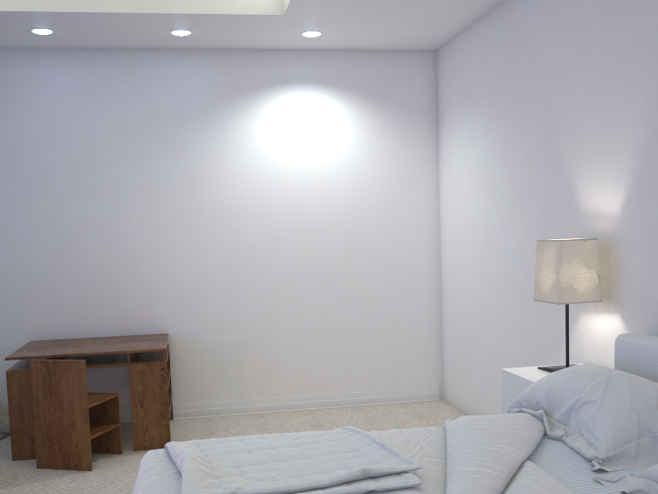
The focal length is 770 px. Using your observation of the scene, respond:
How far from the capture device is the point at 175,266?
527cm

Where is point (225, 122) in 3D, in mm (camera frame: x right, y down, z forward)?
(-703, -841, 5322)

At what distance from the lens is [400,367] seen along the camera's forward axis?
5.56 metres

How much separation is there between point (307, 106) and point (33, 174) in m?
1.88

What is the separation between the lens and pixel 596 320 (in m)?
3.48

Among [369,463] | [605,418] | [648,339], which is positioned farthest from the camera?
[648,339]

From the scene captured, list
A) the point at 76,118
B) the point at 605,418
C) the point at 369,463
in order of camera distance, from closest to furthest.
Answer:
the point at 369,463
the point at 605,418
the point at 76,118

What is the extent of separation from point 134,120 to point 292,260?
1.41m

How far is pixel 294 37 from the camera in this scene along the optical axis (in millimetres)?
5055

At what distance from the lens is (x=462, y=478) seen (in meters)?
2.08

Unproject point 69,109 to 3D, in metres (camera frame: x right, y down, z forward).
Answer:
(-1.70, -0.90, 5.14)

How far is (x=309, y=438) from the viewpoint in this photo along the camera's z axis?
2630 mm

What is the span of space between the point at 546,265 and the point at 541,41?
1.27m

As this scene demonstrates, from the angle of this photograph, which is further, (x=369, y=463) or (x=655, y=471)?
(x=369, y=463)

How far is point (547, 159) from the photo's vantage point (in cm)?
392

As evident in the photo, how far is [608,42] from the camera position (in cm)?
335

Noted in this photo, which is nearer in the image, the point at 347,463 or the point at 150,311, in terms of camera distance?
the point at 347,463

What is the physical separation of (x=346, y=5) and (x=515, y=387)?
2.33m

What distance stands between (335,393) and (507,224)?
6.07 ft

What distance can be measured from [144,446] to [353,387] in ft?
5.35

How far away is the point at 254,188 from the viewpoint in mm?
5359

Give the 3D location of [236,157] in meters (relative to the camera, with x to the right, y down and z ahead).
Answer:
(-0.63, -0.61, 5.33)
